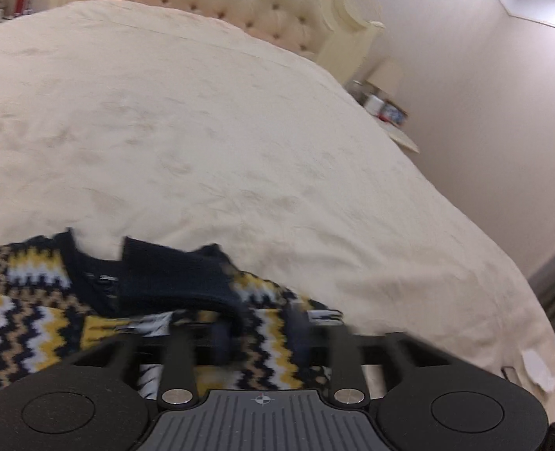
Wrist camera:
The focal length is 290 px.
Query: From where this photo was taken, how far away is the point at [442, 62] in cm? Return JSON.
Result: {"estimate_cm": 144.3}
Query: The point at [332, 432] or the tufted headboard seen at [265, 10]: which one is farther away from the camera? Return JSON.
Result: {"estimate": "tufted headboard seen at [265, 10]"}
Query: how far away is the point at [286, 152] from the camera in this shot
In cm, please. Return JSON.
Result: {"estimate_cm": 53.8}
Query: quick q: the point at [419, 265] under 81 cm from the cam? Return JSON.
Result: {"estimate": true}
Query: Depth to the point at [168, 355], please. In cm, please. Return JSON.
Result: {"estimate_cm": 7.4}
Query: Looking at this photo, what's the depth of the point at [338, 6] in cm? Return JSON.
Result: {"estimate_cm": 117.6}
